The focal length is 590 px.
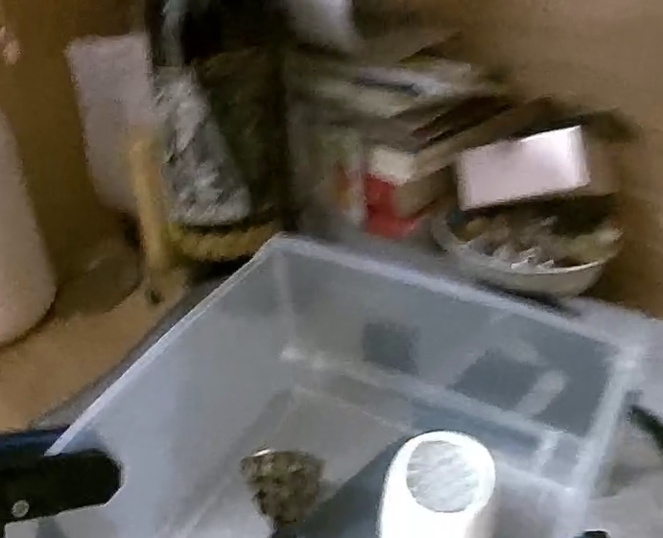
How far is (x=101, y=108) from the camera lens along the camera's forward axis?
0.42 m

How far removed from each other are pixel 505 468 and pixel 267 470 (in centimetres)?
10.6

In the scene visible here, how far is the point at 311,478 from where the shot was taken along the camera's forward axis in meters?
0.22

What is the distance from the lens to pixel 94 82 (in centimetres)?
41.5

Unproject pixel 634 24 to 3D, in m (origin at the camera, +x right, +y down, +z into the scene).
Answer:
(0.170, -0.157, 0.300)

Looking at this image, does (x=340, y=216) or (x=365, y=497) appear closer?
(x=365, y=497)

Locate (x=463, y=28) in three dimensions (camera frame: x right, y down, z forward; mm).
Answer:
(84, -174, 386)

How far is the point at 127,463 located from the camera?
208mm

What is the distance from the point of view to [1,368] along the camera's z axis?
1.185 ft

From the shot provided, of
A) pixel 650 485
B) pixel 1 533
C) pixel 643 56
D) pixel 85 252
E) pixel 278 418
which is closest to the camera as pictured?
pixel 1 533

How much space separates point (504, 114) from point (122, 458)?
0.831 ft

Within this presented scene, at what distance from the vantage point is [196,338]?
0.23 meters

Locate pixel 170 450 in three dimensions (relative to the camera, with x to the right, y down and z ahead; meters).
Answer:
(-0.068, 0.071, 0.228)

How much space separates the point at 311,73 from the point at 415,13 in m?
0.12

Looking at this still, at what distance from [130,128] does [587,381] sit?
14.32 inches

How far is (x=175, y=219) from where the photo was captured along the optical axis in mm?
343

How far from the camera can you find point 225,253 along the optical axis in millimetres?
337

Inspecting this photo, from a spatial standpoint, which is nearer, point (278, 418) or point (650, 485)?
point (650, 485)

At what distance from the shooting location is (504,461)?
0.797ft

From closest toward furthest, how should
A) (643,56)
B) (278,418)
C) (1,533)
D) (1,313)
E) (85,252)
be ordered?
(1,533), (278,418), (643,56), (1,313), (85,252)

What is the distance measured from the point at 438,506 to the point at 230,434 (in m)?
0.11

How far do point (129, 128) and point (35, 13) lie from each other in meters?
0.12

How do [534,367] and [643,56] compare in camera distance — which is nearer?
[534,367]
